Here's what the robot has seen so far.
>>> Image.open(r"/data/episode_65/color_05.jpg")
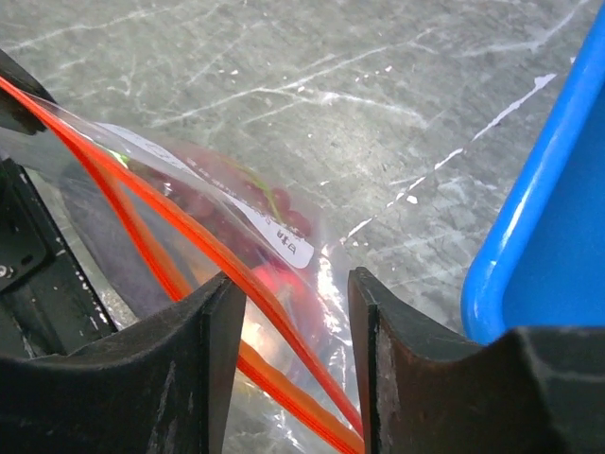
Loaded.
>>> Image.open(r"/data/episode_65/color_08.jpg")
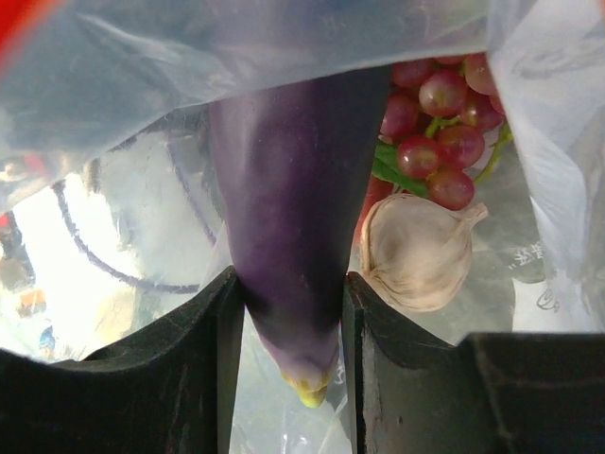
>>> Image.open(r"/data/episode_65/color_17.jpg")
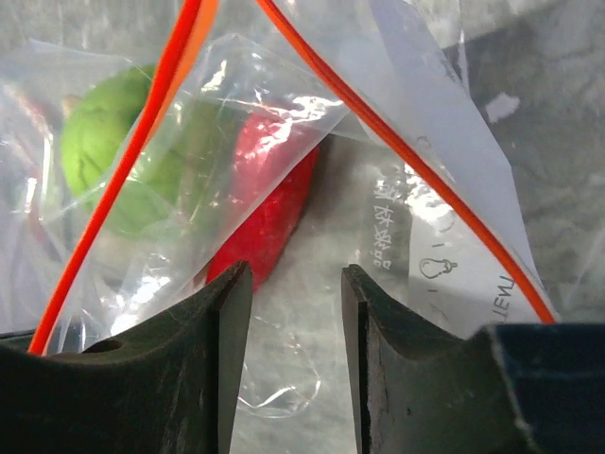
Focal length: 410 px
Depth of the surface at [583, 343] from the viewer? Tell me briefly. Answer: Somewhere near 1.3 inches.
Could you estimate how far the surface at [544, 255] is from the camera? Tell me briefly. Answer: 4.6 inches, roughly.
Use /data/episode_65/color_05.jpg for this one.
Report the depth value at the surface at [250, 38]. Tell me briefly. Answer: I'd estimate 15.8 inches.
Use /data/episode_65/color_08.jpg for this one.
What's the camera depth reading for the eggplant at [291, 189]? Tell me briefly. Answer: I'd estimate 4.0 inches.
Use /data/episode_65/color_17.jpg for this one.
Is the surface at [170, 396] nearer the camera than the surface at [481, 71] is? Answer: Yes
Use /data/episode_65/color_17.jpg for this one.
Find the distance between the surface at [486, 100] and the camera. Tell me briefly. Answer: Somewhere near 4.5 inches.
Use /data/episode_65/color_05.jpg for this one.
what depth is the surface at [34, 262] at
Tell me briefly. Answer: The surface at [34, 262] sits about 13.7 inches away.
